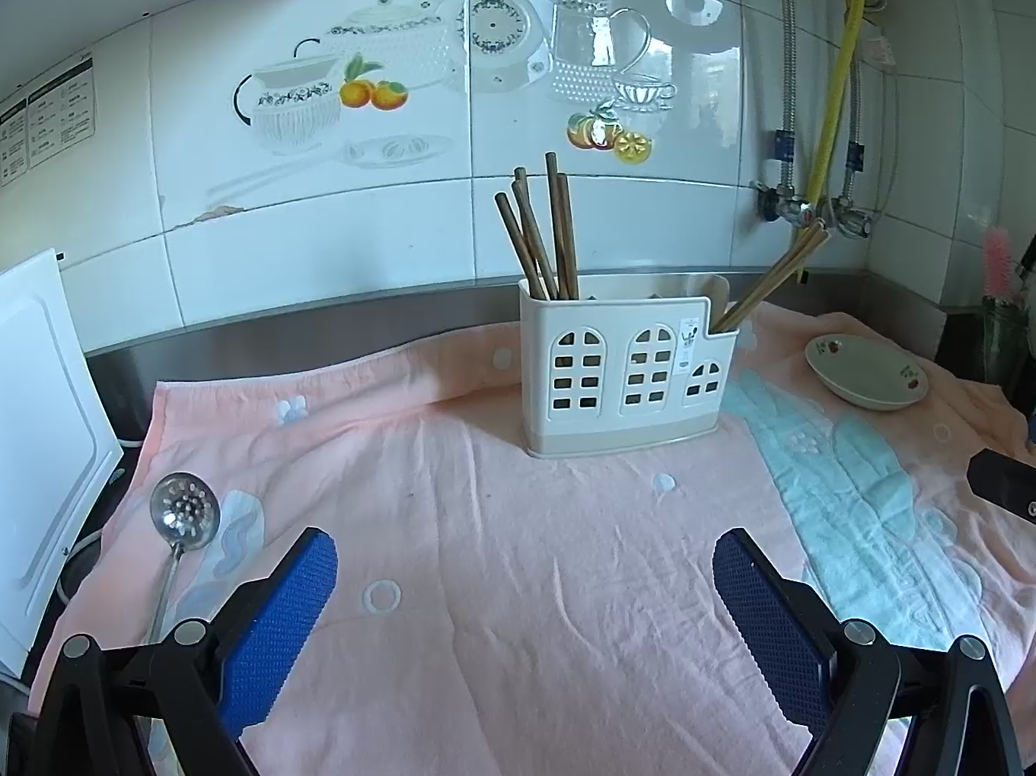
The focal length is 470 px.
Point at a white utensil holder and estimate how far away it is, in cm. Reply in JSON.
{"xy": [623, 370], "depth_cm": 37.5}
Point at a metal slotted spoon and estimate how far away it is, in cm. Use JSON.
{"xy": [183, 507], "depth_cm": 29.5}
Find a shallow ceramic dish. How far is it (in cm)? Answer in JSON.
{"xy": [868, 373], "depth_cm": 51.2}
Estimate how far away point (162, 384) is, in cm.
39.4
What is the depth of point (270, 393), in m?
0.439
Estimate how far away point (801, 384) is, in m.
0.518
